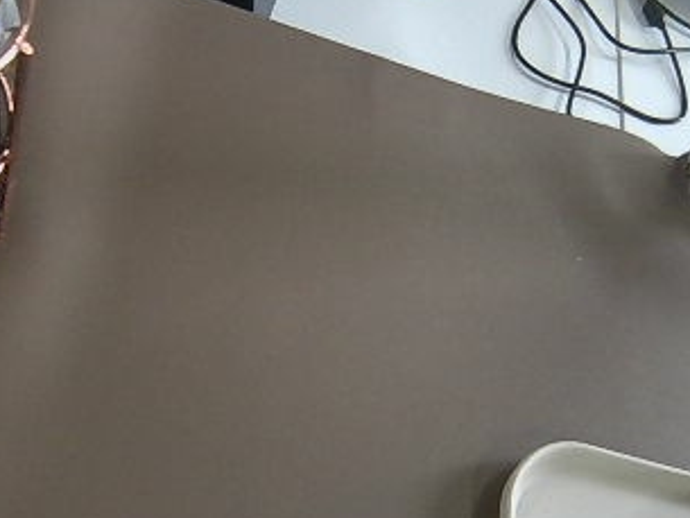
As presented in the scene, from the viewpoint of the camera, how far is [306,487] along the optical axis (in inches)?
14.86

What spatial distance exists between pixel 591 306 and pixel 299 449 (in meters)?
0.161

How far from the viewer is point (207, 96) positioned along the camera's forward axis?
0.446 meters

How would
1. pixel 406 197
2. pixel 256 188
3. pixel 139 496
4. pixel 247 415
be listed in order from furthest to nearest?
pixel 406 197 → pixel 256 188 → pixel 247 415 → pixel 139 496

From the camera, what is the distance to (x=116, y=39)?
44.2 cm

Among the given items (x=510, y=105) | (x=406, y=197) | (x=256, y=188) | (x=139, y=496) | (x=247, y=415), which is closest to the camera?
(x=139, y=496)

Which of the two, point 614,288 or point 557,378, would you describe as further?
point 614,288

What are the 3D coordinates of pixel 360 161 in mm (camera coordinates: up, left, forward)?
(42, -7, 460)

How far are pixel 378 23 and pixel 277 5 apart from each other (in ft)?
0.213

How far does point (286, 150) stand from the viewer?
448mm

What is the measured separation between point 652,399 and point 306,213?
6.69 inches

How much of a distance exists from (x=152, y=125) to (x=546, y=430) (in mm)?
203

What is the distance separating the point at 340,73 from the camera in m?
0.481

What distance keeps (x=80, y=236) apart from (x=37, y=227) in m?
0.016

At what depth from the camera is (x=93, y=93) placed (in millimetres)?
424

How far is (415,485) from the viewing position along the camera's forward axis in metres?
0.395

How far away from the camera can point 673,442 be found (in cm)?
45.2

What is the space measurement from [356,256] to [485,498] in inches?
4.32

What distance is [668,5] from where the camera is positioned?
0.760 metres

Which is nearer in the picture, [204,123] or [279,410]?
[279,410]

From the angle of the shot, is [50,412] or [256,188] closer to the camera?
[50,412]

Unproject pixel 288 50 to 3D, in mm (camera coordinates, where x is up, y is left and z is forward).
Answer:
(93, 26, 475)

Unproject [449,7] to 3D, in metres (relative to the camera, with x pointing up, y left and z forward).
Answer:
(0.160, -0.066, 0.685)
